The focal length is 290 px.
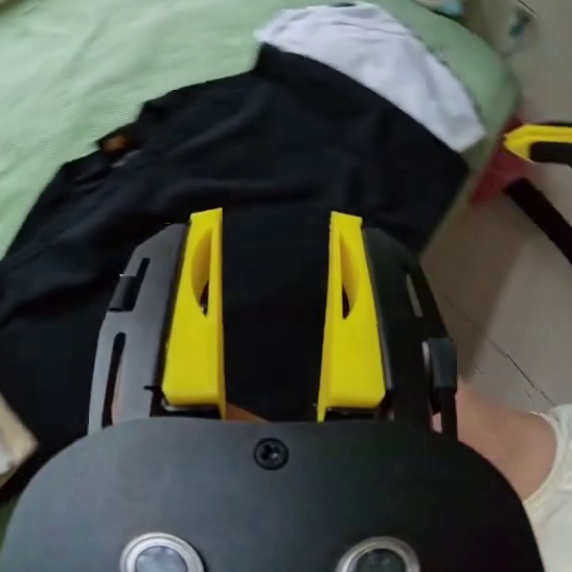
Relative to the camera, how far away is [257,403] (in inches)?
11.55

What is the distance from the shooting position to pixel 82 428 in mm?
251

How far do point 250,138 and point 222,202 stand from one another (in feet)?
0.336

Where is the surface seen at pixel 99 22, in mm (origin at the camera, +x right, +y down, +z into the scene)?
(-454, -607, 424)

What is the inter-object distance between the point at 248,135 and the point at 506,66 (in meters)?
0.914

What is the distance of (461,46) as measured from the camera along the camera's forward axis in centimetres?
54.9

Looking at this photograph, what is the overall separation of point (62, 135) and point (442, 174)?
0.555 metres

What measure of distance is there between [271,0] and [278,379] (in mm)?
803

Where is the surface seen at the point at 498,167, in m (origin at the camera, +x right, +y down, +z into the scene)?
(0.770, -0.386, 0.838)

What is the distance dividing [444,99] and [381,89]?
0.388 ft

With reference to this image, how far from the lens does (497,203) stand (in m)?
1.163

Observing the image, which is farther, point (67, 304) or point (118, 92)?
point (118, 92)

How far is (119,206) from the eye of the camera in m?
0.300

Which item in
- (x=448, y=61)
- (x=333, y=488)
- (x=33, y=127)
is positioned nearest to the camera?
(x=333, y=488)

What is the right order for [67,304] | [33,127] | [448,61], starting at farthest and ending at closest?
1. [448,61]
2. [33,127]
3. [67,304]

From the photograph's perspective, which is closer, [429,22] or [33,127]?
[33,127]

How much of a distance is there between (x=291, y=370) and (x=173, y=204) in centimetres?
22.4

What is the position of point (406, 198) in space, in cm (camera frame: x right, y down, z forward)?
(15.5, -10.8, 34.7)

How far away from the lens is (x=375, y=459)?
0.173ft

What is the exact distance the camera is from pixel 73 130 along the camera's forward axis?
1.075 ft

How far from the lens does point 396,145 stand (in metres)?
0.340

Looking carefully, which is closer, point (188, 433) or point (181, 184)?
point (188, 433)

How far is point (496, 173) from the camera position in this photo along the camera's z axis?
86.0cm
